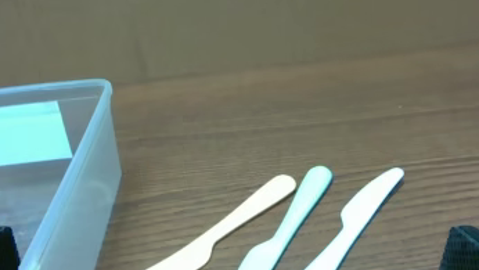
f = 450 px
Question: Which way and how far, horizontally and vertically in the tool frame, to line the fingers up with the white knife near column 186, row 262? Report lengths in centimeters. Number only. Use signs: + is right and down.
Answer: (-2.8, 18.4)

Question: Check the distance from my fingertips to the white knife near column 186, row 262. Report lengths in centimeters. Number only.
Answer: 25.6

